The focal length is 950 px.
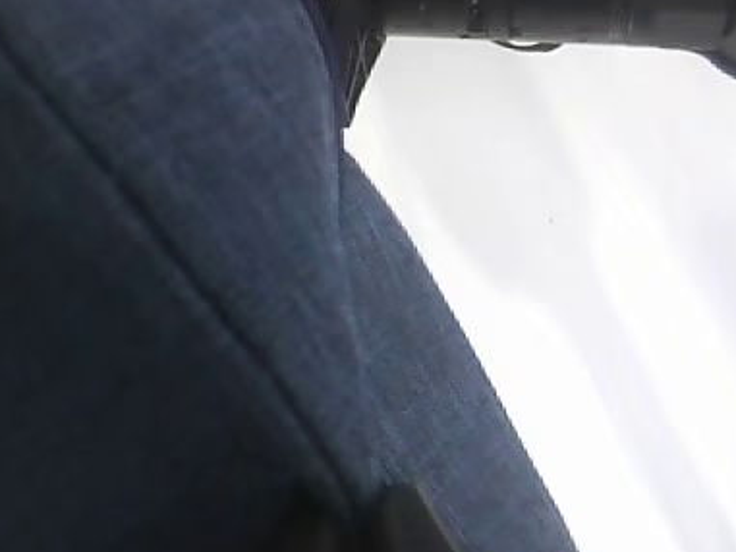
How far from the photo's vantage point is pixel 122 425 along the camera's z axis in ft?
0.348

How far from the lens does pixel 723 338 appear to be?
55.5 cm

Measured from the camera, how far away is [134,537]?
10.7cm

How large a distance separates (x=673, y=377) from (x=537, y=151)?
0.142m

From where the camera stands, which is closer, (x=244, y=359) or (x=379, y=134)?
(x=244, y=359)

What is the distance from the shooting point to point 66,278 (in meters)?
0.104

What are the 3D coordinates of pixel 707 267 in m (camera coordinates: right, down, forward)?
(0.199, -0.005, 0.566)

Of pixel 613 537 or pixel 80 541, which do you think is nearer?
pixel 80 541

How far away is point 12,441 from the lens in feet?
0.345

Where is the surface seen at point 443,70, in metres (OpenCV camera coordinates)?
(0.036, -0.099, 0.461)

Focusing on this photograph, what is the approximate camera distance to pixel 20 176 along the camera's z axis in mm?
103

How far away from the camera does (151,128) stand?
106 millimetres

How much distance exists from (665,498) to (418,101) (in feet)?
0.762

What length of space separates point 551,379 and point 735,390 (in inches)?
6.21

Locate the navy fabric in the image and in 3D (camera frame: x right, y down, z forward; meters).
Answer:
(72,257), at (-0.033, -0.002, 0.104)

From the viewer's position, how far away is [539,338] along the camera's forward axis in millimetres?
452
